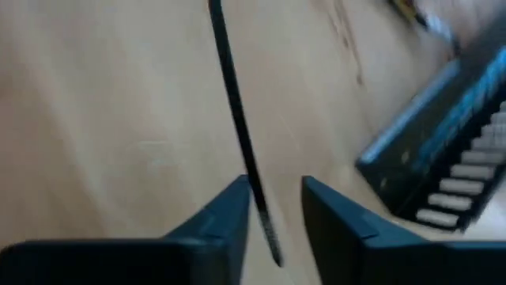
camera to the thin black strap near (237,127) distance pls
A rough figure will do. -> Around 146mm.
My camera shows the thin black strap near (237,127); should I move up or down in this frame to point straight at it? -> Should be up.
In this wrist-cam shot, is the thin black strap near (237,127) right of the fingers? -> No.
